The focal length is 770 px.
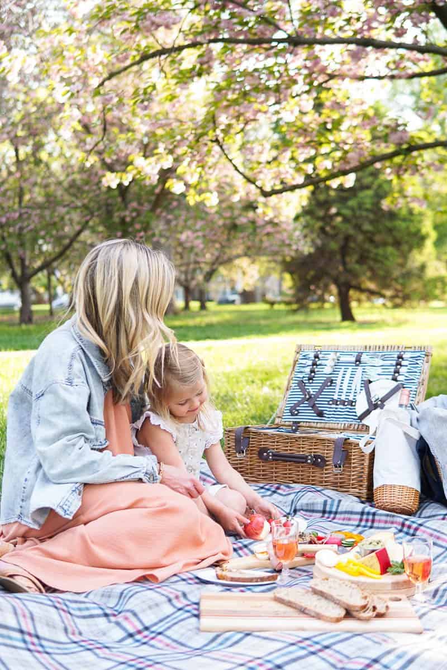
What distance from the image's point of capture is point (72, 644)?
6.98ft

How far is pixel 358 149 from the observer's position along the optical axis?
761cm

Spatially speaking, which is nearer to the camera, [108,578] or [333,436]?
[108,578]

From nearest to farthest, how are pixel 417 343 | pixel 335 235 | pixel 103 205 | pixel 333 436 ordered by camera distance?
1. pixel 333 436
2. pixel 417 343
3. pixel 103 205
4. pixel 335 235

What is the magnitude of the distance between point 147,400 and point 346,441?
3.80ft

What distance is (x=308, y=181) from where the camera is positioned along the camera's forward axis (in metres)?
6.81

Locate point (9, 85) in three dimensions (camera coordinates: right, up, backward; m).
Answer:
(-3.11, 3.62, -11.23)

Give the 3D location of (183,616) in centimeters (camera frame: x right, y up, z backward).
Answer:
(-12, -84, -230)

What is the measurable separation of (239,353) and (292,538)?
6914 millimetres

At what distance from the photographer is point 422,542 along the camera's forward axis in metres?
2.51

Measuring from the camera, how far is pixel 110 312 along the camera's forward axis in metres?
2.77

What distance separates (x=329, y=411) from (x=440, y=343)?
325 inches

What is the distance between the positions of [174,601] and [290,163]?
19.6 ft

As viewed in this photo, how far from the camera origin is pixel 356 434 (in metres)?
4.14

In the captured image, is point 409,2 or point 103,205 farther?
point 103,205

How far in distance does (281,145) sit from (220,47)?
45.7 inches

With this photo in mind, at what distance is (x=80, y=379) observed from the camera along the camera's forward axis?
105 inches

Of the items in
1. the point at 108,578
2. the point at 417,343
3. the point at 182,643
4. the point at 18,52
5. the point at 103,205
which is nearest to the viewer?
the point at 182,643

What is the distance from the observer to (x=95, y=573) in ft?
8.34

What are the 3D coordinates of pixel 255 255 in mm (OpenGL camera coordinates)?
(848, 2102, -20453)

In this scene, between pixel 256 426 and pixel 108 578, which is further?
pixel 256 426

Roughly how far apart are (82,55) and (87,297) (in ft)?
13.2

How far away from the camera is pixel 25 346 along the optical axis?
34.3ft
